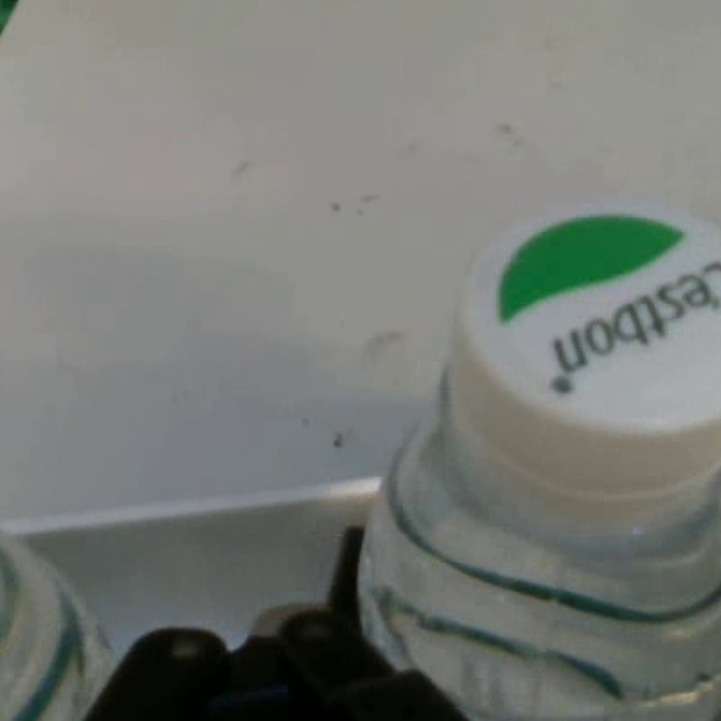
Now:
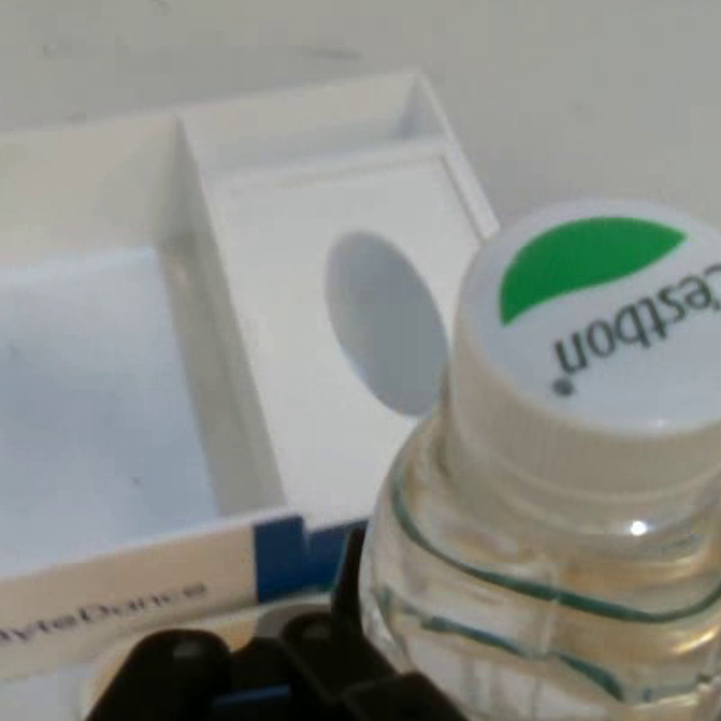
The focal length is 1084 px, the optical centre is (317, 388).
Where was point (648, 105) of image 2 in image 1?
out of view
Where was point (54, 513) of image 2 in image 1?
out of view
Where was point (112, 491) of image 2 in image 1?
out of view
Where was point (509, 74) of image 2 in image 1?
out of view
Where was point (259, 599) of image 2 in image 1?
out of view
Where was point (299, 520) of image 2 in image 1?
out of view
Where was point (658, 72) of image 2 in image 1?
out of view
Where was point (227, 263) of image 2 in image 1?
out of view
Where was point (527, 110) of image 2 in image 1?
out of view
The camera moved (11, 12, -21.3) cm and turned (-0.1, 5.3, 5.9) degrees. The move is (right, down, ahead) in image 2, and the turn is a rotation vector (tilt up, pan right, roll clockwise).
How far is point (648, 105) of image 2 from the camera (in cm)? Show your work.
Same point in image 1: out of view, so can't triangulate
Depth ~ 56.5 cm
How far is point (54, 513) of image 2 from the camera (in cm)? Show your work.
Same point in image 1: out of view, so can't triangulate
Depth ~ 42.8 cm
